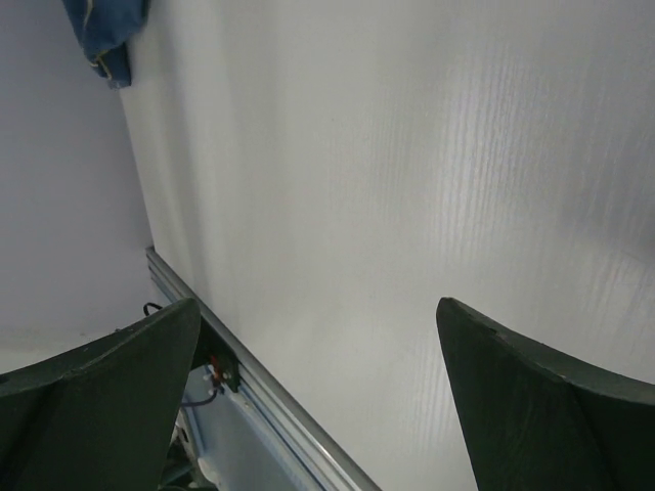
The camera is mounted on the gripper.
Going by depth from the camera, is the spot at pixel 581,173 the nearer one relative to the spot at pixel 325,95? Yep.
Going by depth from the camera, is the spot at pixel 92,447 the nearer one relative to the spot at pixel 340,389? Yep.
Answer this for the image: the spot at pixel 635,310 closer to the camera than the spot at pixel 453,410? Yep.
How far back from the lens is the spot at pixel 653,285, in millimetres? Approx. 144 mm.
Roughly how far is the spot at pixel 581,173 from the spot at pixel 453,410 in the actual scene, in millimetres? Approx. 160 mm.
